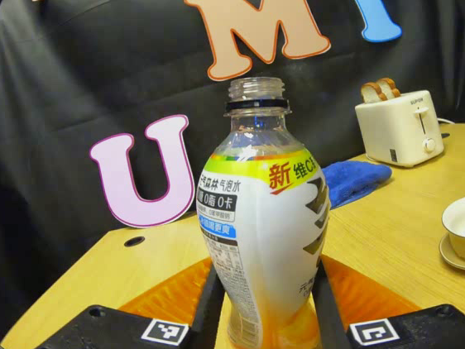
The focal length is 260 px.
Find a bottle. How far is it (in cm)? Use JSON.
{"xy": [260, 190], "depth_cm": 8.9}
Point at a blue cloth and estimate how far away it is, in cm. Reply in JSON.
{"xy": [352, 176], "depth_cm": 44.8}
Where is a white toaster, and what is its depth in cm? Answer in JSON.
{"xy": [396, 120], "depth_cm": 45.4}
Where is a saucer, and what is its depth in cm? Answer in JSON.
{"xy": [455, 260], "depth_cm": 16.3}
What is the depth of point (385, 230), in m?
0.293
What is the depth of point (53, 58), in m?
0.525
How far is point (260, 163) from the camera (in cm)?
9.3
